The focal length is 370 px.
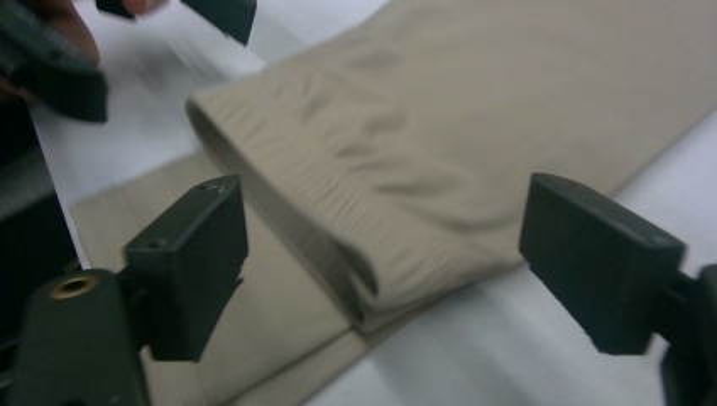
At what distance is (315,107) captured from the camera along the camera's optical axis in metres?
0.177

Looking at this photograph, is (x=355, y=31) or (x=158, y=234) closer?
(x=158, y=234)

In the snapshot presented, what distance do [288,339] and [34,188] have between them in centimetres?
16.6

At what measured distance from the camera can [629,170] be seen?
0.460 feet

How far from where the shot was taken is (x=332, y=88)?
0.184 m

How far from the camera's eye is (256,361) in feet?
0.393

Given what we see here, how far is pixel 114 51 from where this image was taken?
25.0 centimetres

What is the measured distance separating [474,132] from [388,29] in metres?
0.094

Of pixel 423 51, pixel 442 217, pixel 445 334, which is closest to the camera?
pixel 445 334

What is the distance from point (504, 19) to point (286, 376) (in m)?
0.210

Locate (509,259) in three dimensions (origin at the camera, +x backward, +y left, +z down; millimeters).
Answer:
(-125, -52, 19)

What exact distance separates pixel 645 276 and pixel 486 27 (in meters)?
0.177

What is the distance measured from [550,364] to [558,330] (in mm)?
11

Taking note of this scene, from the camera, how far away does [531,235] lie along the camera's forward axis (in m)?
0.094

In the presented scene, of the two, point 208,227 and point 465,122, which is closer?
point 208,227

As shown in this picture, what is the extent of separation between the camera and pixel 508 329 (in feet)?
0.376

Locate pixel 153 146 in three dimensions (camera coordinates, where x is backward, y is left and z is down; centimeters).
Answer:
(-18.9, 10.5, -3.0)

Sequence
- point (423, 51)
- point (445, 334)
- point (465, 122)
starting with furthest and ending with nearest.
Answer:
point (423, 51) > point (465, 122) > point (445, 334)

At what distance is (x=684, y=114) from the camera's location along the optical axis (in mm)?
151

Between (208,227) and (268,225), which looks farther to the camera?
(268,225)

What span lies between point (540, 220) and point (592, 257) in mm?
17

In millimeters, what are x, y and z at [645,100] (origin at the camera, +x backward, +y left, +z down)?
(-158, -125, -45)

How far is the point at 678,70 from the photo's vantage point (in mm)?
166
